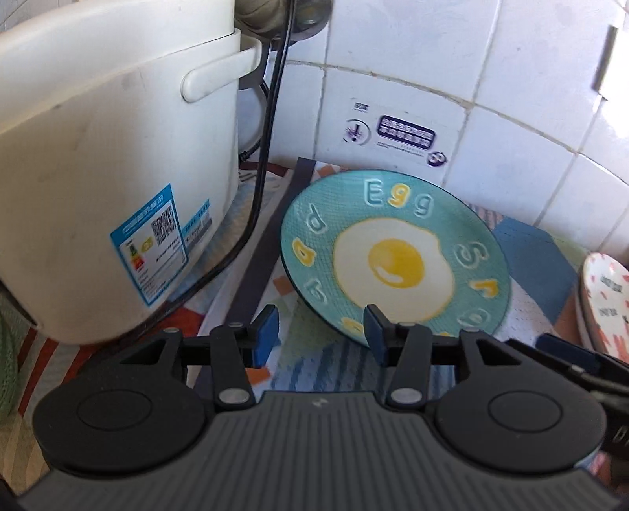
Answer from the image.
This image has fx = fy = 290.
Range to the tiled wall @ (511, 98) in inches? Tell me briefly.

Roughly 8.9 inches.

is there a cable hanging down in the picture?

yes, a black one

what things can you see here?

a white appliance with a blue label, a black cord, a round teal plate, some stacked dishes with red marks, a patterned cloth, a tiled wall and a black gripper.

Say whether the surface at (328, 249) sits closer to the lens than the rice cooker @ (114, 165) does.

no

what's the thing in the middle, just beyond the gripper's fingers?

it's a round teal plate with a fried egg design and letters around it.

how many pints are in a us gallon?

8 pints

i need the depth for the egg plate @ (395, 261)
(Unit: inches) Tell me briefly.

9.9 inches from the camera.

